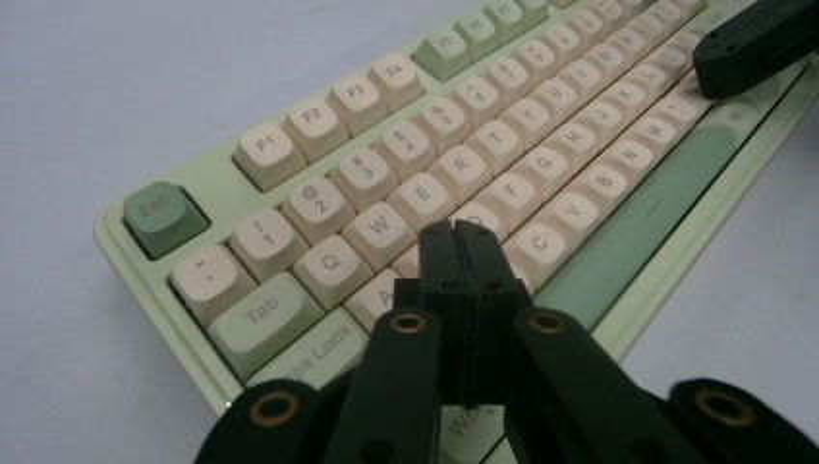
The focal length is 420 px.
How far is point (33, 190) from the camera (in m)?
0.169
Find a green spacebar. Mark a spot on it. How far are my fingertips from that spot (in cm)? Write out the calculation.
Where the fingertips would meet: pixel (445, 260), depth ~ 11.4 cm
Green spacebar: pixel (582, 290), depth ~ 12.6 cm
Forward = object depth - fingertip depth = 12.6 - 11.4 = 1.2 cm
Right of the fingertips ~ 4.3 cm
Down from the fingertips ~ 1.0 cm
Total distance = sqrt(forward**2 + right**2 + down**2) = sqrt(1.2**2 + 4.3**2 + 1.0**2) = 4.6 cm
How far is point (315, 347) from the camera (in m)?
0.111
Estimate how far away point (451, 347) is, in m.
0.077
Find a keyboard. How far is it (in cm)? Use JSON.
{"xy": [530, 124], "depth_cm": 15.9}
